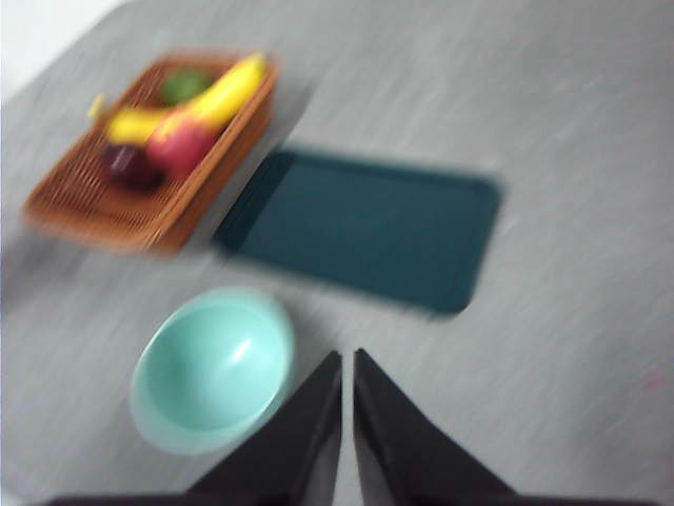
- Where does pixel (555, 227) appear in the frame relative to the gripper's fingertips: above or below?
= above
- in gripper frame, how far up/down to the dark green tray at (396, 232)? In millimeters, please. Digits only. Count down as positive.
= 75
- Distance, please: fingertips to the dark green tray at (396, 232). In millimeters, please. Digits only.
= 337
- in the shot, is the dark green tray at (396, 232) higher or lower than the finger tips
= higher
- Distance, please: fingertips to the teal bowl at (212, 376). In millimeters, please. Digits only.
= 316
